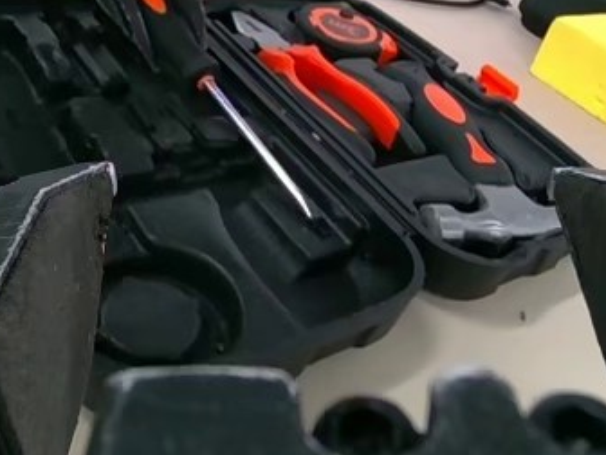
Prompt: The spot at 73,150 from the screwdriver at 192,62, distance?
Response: 7.2 centimetres

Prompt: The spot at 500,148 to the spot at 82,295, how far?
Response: 32.9 centimetres

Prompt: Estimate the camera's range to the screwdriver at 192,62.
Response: 32.9 centimetres

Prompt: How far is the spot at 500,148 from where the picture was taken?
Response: 38.4 centimetres

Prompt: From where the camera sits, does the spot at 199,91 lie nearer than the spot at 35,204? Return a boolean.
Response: false

